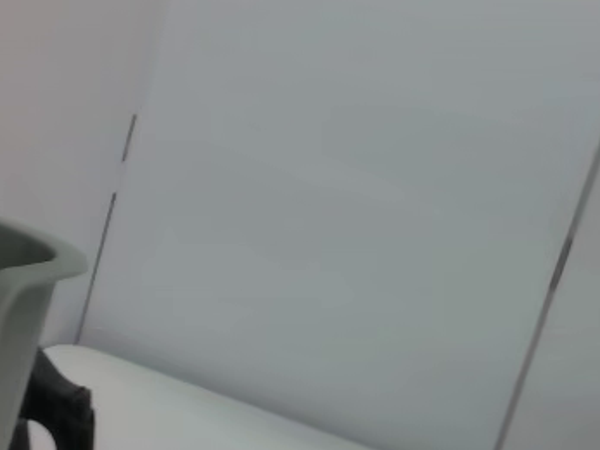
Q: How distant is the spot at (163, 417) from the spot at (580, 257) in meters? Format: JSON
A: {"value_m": 0.360}
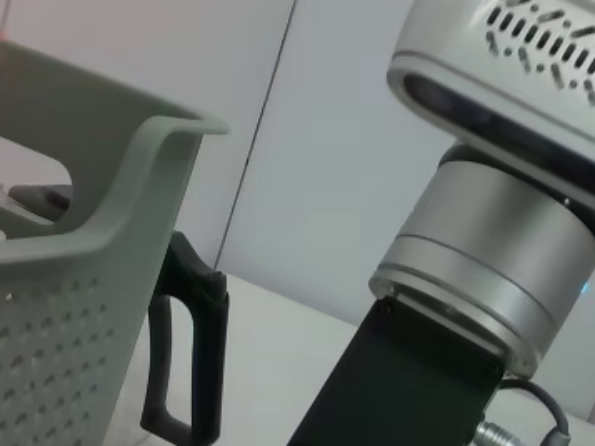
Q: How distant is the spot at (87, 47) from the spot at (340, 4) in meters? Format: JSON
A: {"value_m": 0.317}
